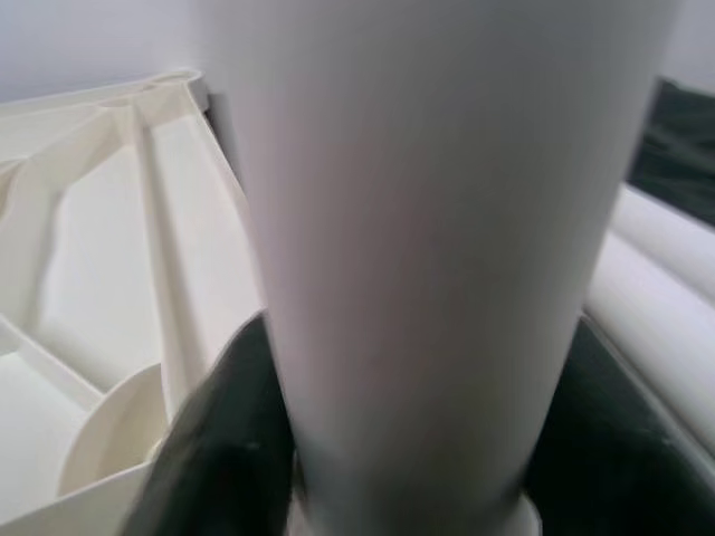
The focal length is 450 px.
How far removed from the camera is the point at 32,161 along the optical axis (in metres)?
0.29

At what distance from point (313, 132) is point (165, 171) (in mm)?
276

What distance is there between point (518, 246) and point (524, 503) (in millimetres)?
40

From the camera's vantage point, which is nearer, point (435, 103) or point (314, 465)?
point (435, 103)

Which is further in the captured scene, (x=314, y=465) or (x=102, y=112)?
(x=102, y=112)

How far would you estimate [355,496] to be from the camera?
0.06 m

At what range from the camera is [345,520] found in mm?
63

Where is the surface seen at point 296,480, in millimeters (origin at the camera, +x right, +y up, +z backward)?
(-9, -33, -68)

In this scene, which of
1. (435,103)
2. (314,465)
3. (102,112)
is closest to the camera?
(435,103)

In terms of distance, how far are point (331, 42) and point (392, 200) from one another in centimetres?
1.6

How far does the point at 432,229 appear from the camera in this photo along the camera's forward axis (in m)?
0.05

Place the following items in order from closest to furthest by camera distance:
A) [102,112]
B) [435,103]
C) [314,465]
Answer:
[435,103] → [314,465] → [102,112]

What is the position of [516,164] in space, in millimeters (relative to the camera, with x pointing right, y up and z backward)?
(16, 10, -44)

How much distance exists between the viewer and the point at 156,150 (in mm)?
324

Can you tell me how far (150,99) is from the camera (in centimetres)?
41.0

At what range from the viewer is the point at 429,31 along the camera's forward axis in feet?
0.13

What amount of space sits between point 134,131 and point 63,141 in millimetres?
57

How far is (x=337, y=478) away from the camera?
0.196 ft

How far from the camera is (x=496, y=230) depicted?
47 mm

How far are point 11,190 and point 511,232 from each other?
302mm

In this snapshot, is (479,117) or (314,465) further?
(314,465)

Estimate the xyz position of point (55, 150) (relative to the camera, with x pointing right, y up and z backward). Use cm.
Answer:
(-20.4, 7.5, -30.2)
